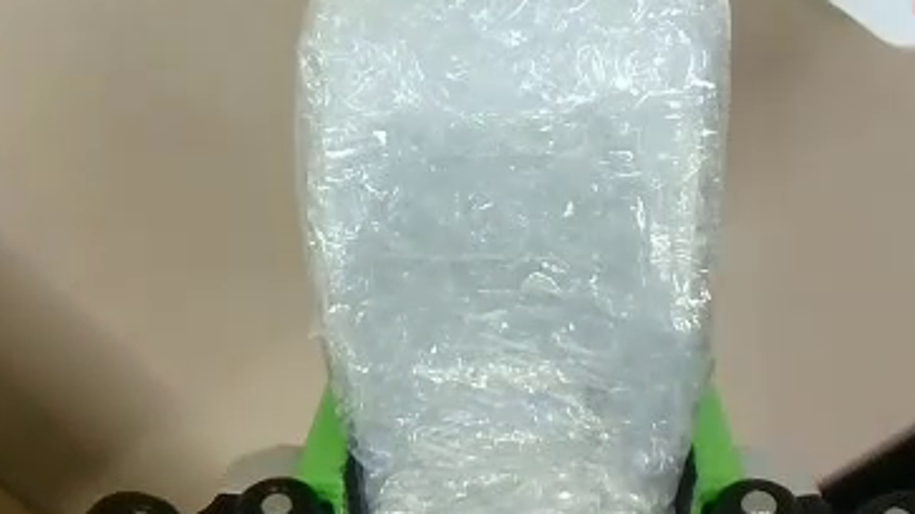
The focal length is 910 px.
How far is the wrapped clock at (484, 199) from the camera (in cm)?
11.9
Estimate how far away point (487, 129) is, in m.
0.110
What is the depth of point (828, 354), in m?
0.362
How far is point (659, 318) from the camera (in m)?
0.118
